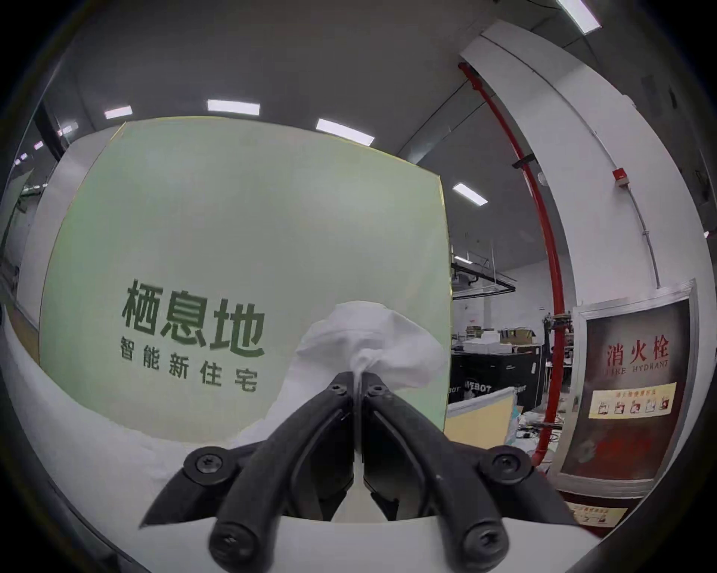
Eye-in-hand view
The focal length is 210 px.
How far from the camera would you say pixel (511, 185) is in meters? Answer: Somewhere near 3.42 meters.
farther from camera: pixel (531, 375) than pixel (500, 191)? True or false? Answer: false
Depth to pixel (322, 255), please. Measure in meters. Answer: It's roughly 0.41 meters from the lens.
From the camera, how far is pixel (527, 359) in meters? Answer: Its depth is about 2.18 meters.
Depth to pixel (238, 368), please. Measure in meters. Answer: About 0.31 meters.
